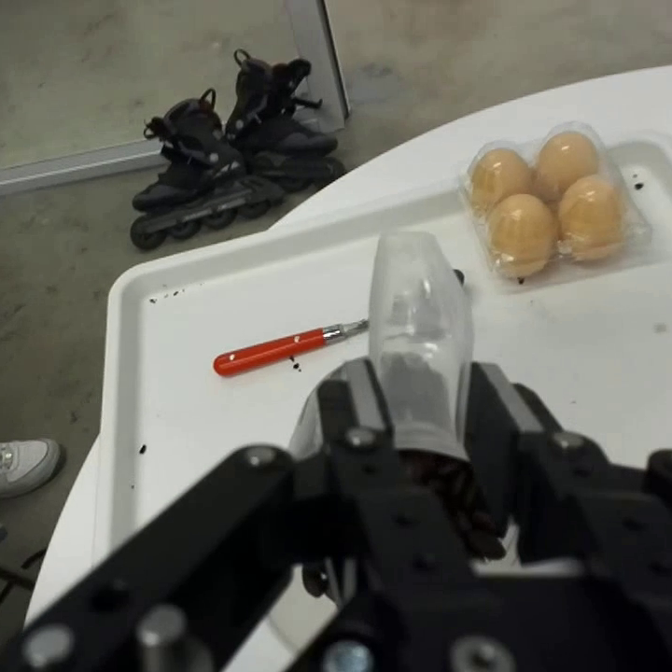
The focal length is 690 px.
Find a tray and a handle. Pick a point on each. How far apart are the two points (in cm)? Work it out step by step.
Tray: at (664, 346), depth ≈ 42.8 cm
Handle: at (258, 356), depth ≈ 50.6 cm
Offset across the image ≈ 25.7 cm
Depth offset = 50.6 − 42.8 = 7.8 cm
Total distance = √(offset across the image² + depth offset²) = √(25.7² + 7.8²) = 26.9 cm
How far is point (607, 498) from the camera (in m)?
0.105
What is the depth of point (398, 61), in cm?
197.9
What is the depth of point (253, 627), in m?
0.116
